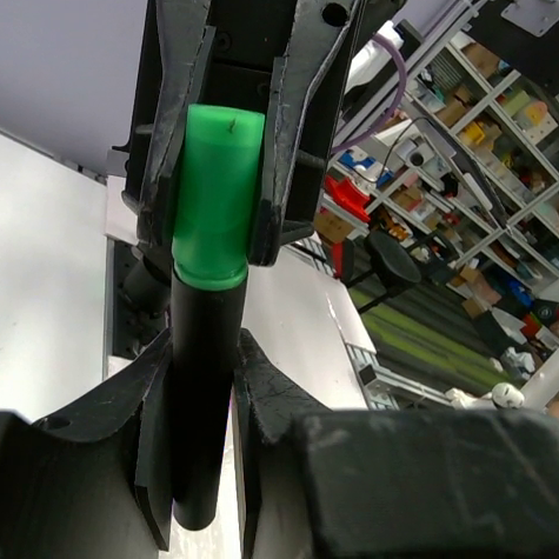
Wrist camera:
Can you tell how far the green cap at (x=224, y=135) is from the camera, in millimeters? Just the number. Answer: 85
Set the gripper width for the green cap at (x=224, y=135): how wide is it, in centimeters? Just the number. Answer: 1.5
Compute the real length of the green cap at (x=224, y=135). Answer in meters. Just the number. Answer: 0.036
